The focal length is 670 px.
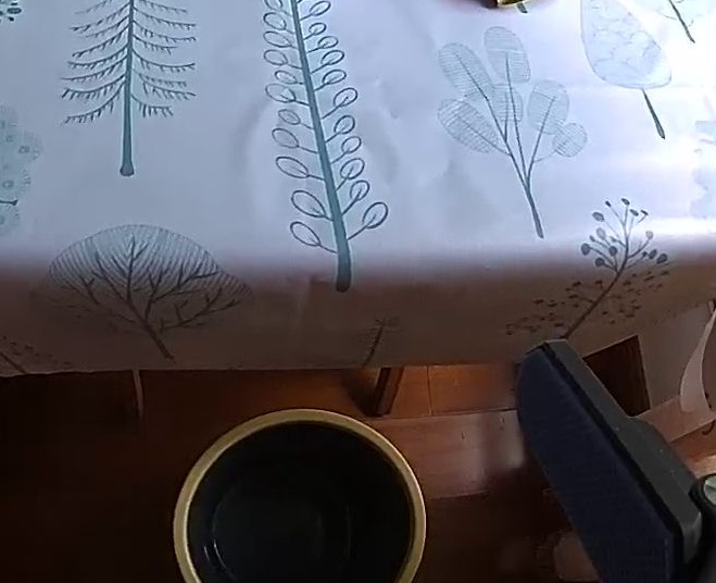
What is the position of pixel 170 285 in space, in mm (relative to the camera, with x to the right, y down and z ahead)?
(-75, -1, 262)

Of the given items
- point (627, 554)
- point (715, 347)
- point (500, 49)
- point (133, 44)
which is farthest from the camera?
point (715, 347)

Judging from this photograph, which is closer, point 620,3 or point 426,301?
point 426,301

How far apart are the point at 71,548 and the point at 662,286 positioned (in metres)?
0.761

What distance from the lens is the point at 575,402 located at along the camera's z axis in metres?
0.101

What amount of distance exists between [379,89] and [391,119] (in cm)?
1.7

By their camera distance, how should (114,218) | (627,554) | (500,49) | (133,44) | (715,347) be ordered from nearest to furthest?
(627,554) → (114,218) → (133,44) → (500,49) → (715,347)

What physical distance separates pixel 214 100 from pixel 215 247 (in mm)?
72

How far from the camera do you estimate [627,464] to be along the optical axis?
86mm

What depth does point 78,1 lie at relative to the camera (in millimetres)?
294

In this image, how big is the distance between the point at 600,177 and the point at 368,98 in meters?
0.118

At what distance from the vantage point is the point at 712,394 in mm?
477

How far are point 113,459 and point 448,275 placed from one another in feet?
2.269

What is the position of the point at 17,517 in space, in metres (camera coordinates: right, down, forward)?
(-0.427, 0.319, 0.772)

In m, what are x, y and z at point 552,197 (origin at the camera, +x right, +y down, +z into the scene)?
(0.089, -0.039, 0.294)

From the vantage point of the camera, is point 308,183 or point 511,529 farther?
point 511,529

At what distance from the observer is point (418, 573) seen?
847 mm

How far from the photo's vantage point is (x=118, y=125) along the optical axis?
0.271 m

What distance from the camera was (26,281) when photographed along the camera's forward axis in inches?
9.79

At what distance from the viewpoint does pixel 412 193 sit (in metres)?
0.283

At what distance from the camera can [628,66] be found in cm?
33.7

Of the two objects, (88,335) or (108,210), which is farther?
(88,335)

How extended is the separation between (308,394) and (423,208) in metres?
0.662
